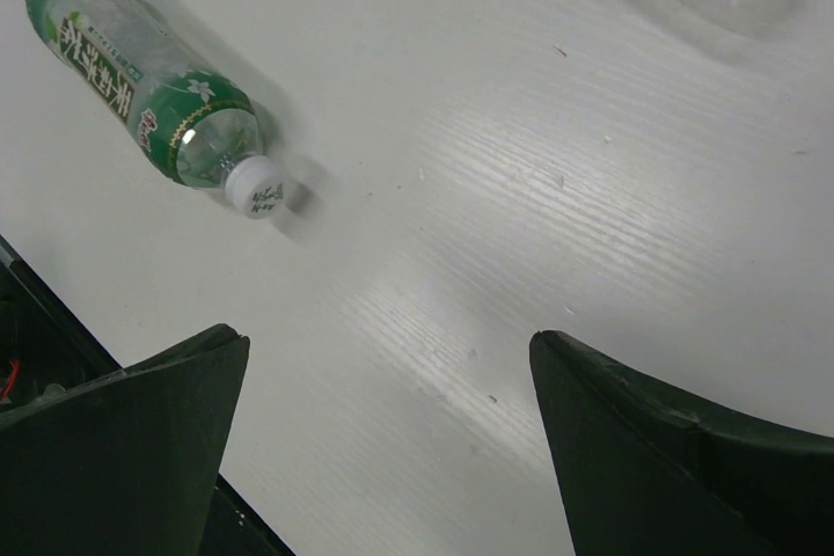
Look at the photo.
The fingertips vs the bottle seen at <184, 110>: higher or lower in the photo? Lower
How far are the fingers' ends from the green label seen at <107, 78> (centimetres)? 24.2 cm
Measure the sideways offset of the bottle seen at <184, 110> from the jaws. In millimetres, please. Left by 105 mm
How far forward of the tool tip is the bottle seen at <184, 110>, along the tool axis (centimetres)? 14.4 cm
